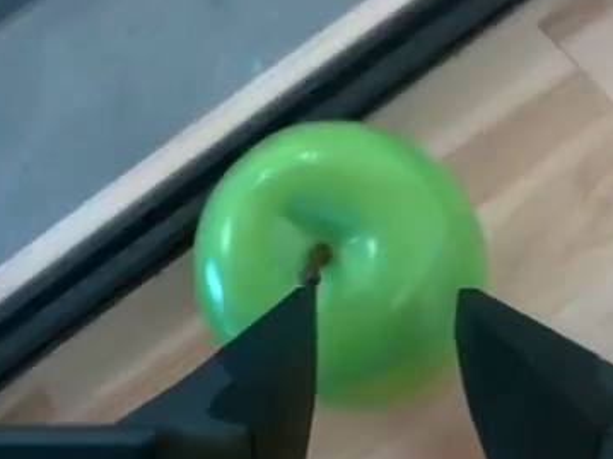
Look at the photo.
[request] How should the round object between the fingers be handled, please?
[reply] Grip it gently around its sides.
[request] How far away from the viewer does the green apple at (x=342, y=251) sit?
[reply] Close to 0.137 m.
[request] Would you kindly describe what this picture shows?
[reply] A shiny green apple sits on a light wood-patterned surface beside a grey panel with a dark edge, with dark gripper fingers reaching in from the bottom.
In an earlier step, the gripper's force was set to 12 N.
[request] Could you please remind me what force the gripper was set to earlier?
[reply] 12 N
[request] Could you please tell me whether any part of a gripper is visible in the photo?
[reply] Yes, it is.
